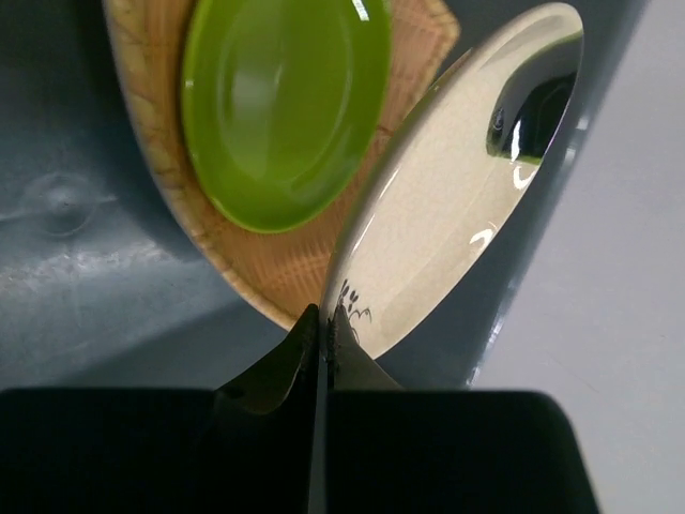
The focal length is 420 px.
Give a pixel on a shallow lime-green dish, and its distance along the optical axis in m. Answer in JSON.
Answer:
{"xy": [284, 96], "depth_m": 0.212}

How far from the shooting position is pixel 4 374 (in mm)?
171

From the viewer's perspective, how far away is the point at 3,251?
15.1cm

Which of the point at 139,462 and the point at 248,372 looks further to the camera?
the point at 248,372

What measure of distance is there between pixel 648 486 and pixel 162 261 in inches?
29.61

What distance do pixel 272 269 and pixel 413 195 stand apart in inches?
4.15

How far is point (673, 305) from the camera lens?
1.776 feet

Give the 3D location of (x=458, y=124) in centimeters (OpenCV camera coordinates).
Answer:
(4.1, -4.8, 14.9)

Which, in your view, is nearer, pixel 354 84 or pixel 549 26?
pixel 549 26

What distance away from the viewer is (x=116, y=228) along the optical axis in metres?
0.184

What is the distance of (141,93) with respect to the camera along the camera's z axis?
0.440 feet

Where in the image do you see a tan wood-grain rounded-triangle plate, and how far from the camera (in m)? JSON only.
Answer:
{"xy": [272, 268], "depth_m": 0.234}

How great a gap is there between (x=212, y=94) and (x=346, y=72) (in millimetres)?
94

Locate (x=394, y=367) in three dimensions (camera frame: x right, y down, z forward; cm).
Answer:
(4.8, 9.8, 38.7)

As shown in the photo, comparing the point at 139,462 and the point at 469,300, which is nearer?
the point at 139,462

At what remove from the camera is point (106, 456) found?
0.031 m

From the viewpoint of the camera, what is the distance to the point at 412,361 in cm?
37.5

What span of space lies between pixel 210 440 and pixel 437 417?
0.063 ft

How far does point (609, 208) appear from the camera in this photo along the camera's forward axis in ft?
1.827
